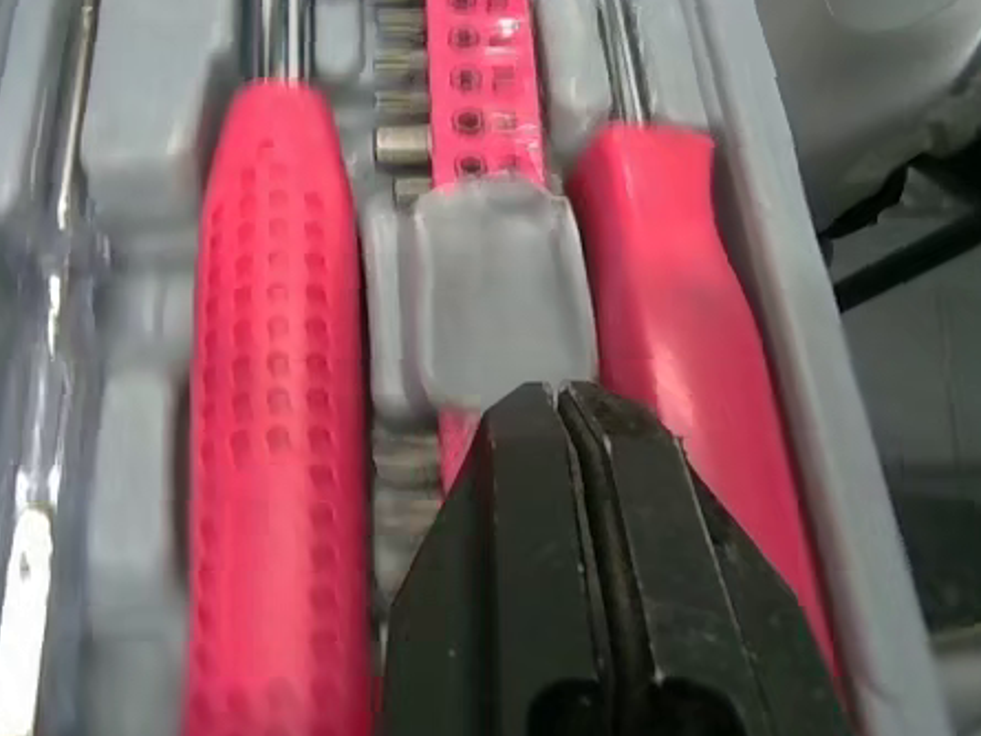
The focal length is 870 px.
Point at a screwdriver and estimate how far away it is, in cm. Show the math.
Pixel: (680, 336)
Edges: (587, 259), (717, 226)
Size in pixels = √((717 - 587)² + (259 - 226)²) = 134 px
Actual size ≈ 1.7 cm
Depth = focal length · actual size / size in pixels = 870 · 1.7 / 134 = 11.0 cm
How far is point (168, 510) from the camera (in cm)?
10.2
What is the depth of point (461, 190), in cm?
11.3
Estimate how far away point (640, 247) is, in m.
0.111
